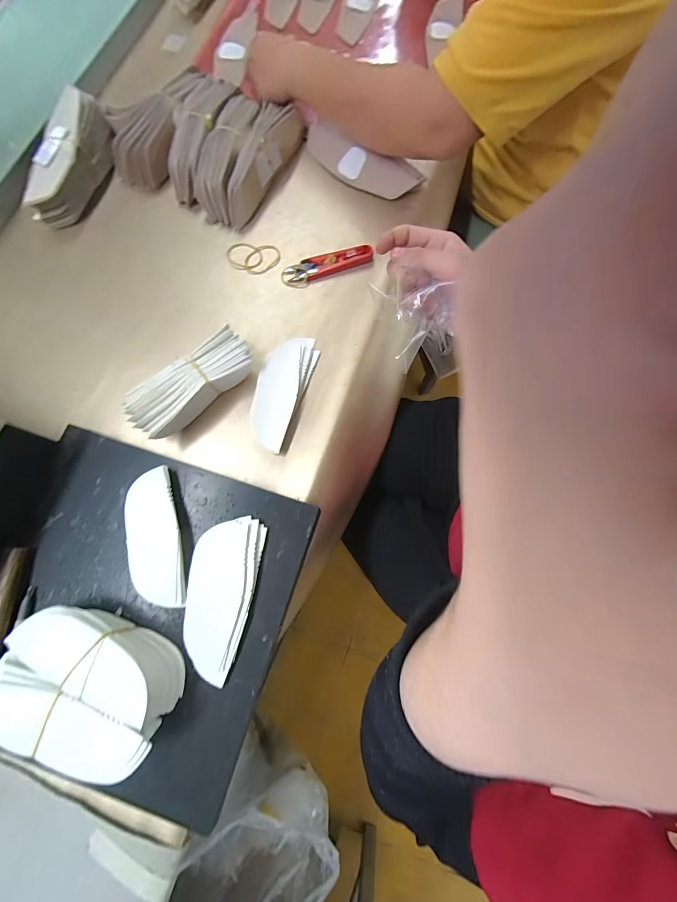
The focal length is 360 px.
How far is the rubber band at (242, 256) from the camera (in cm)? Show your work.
Endpoints: (226, 257), (263, 257)
Actual size ≈ 4.9 cm
Size in pixels = 263 - 226 = 37 px
Depth = focal length × actual size / size in pixels = 360 × 4.9 / 37 = 47.7 cm
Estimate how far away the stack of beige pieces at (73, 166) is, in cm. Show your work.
Endpoints: (99, 104), (44, 223)
Actual size ≈ 17.5 cm
Size in pixels = √((99 - 44)² + (223 - 104)²) = 131 px
Depth = focal length × actual size / size in pixels = 360 × 17.5 / 131 = 48.1 cm
